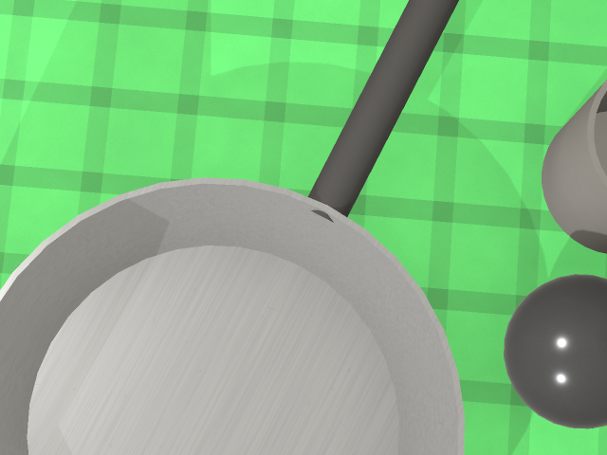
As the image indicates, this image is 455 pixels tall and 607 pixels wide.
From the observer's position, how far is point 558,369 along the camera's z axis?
601mm

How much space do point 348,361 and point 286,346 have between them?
0.03 meters

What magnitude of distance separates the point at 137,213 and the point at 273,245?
7.2 centimetres

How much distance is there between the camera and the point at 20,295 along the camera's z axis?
2.066 ft

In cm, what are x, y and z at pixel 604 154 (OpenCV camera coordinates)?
(15.7, -3.8, 68.4)

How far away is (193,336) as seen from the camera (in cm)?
66.2

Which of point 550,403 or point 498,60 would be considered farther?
point 498,60

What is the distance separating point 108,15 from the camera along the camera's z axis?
2.273 feet

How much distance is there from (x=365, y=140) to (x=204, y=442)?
0.559 ft

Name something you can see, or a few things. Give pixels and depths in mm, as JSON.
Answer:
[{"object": "ball", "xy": [561, 351], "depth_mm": 600}]

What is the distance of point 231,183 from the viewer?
0.63 m

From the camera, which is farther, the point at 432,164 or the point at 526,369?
the point at 432,164

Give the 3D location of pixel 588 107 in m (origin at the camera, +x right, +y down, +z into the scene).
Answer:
(0.130, -0.055, 0.599)

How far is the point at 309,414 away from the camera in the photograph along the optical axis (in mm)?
657

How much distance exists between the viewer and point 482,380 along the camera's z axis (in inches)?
26.24

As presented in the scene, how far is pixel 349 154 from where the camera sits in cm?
63.3

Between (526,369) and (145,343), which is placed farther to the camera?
(145,343)

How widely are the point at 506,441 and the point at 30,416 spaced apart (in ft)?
0.79
